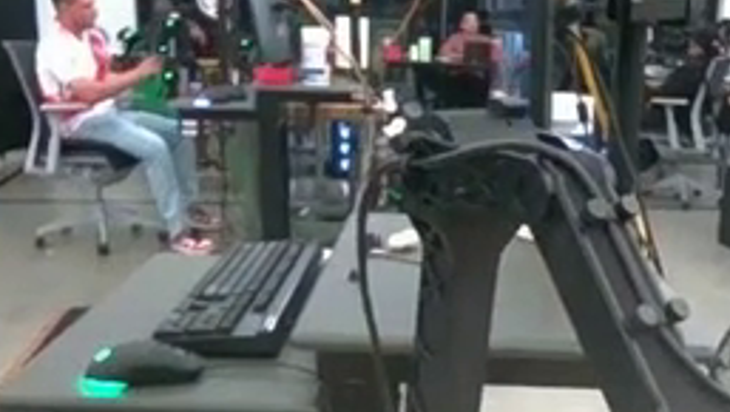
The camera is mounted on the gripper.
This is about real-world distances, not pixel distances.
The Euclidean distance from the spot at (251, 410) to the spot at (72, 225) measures 477 cm.
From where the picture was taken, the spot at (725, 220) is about 568 cm away.
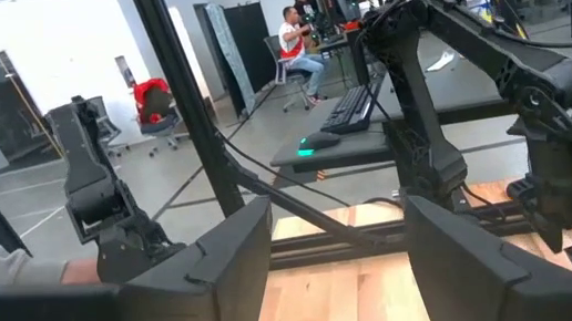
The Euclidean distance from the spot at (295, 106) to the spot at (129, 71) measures 246 cm.
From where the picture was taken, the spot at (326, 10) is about 417 cm away.
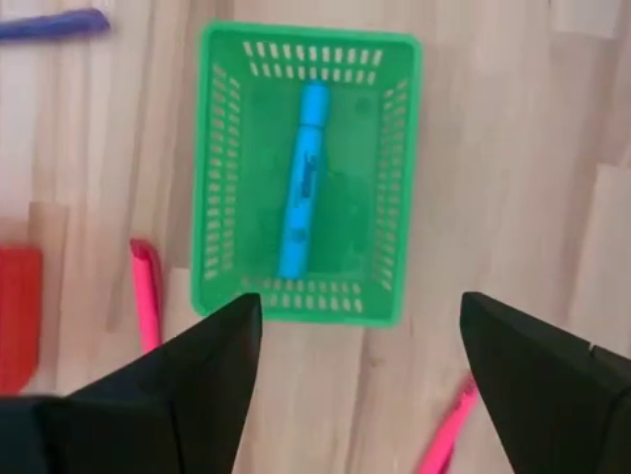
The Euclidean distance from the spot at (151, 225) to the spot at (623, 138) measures 32 cm.
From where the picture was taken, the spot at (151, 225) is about 28 cm away.
